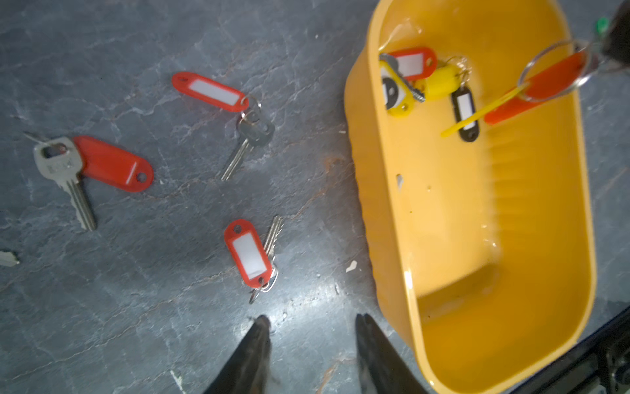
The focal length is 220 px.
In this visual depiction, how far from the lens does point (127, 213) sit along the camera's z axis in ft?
0.467

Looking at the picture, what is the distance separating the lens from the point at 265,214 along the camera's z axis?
0.166m

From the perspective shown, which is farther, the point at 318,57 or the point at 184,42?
the point at 318,57

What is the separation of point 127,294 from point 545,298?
1.047 feet

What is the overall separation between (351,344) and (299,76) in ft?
0.688

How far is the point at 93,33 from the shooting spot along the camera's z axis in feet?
0.446

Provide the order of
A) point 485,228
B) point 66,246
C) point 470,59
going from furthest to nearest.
point 485,228 → point 470,59 → point 66,246

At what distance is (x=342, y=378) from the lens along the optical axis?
0.607 ft

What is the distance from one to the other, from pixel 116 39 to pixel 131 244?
0.403 feet

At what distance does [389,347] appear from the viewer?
0.073 meters

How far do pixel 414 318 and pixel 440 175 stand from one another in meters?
0.130

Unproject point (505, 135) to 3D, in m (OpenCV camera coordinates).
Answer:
(0.176, -0.054, 0.201)

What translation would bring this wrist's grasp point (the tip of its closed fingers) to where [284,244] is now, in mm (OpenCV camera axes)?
(-22, -17, 75)

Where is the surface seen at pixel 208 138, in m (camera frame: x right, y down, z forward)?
(-0.074, -0.040, 0.155)

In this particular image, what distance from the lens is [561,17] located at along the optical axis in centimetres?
15.3

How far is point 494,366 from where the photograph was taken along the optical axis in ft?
0.507

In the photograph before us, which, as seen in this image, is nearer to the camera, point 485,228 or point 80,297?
point 80,297

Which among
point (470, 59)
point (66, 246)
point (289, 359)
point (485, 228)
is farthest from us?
point (485, 228)

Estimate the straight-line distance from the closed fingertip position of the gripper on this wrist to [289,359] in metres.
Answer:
0.105

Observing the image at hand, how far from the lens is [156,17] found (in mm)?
145

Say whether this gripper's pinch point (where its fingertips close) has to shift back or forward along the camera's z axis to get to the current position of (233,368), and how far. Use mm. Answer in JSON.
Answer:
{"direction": "back", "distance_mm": 30}

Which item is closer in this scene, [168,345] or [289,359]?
[168,345]

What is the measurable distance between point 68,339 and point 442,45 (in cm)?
33.8

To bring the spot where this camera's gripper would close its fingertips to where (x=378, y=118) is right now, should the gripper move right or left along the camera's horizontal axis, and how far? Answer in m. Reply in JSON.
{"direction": "right", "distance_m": 0.035}

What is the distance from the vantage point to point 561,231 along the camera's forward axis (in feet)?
0.586

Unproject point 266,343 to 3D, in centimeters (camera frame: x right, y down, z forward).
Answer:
(-1.8, 5.4, 8.8)

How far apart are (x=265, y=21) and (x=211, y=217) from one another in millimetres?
141
